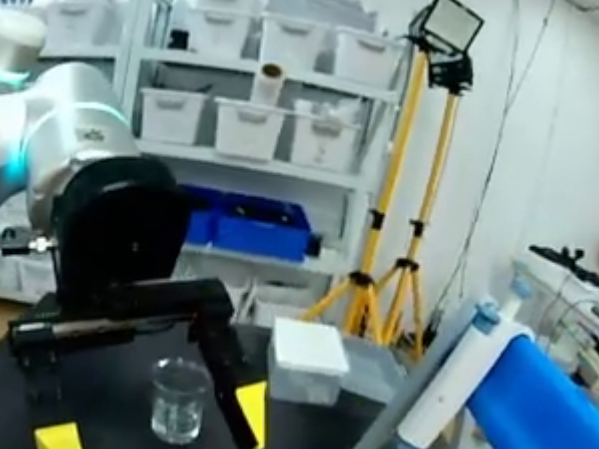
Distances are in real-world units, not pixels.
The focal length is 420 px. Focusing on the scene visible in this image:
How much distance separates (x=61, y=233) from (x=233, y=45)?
178.6cm

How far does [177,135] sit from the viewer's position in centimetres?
178.4

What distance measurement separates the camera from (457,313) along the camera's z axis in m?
0.335

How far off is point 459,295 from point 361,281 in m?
1.131

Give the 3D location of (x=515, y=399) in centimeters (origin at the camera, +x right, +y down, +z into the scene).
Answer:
(15.0, 10.9, 24.1)

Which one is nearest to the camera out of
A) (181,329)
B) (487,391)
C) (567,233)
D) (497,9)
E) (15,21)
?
(487,391)

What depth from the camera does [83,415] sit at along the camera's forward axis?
0.423m

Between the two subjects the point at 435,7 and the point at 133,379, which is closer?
the point at 133,379

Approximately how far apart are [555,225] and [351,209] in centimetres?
153.2

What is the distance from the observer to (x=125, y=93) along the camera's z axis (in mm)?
1674

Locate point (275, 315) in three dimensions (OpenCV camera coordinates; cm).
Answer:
(-12.1, 46.2, 211.8)

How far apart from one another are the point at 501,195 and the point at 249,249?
1.677 metres

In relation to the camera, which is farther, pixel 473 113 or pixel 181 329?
pixel 473 113

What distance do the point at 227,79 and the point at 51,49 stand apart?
0.896m

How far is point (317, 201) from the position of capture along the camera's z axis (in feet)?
7.942

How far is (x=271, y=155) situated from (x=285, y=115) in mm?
182

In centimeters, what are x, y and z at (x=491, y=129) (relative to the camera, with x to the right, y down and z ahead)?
(117.8, -62.9, 238.4)

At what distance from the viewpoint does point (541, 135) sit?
2432 mm

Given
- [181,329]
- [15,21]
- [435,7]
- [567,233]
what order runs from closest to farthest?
[15,21], [181,329], [435,7], [567,233]

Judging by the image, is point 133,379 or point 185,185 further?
point 185,185

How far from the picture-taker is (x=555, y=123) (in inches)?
95.32

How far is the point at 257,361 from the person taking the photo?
2.096ft

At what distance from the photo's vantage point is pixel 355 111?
168.9cm
